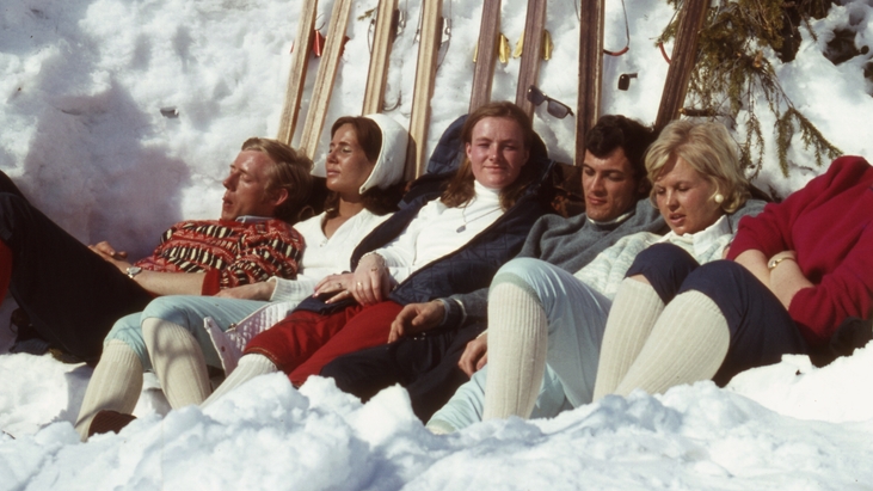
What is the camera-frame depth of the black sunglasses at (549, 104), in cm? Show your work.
Edges: (527, 89), (571, 115)
Real size across the view ≈ 17.9 cm
Size in the image = √((571 − 527)² + (115 − 89)²) = 51 px
Focal length ≈ 1300 px
Distance from the camera = focal length × real size / size in the image = 1300 × 17.9 / 51 = 456.3 cm
